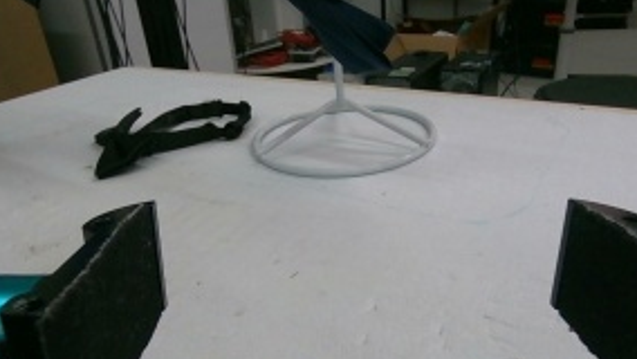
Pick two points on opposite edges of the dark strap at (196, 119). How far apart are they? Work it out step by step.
Actual span ~ 12.3 cm
Opposite edges: (104, 148), (247, 104)
Apparent span = sqrt((247 - 104)**2 + (148 - 104)**2) = 150 px
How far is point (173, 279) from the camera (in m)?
0.231
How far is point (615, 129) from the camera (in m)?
0.335
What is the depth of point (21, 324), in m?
0.063
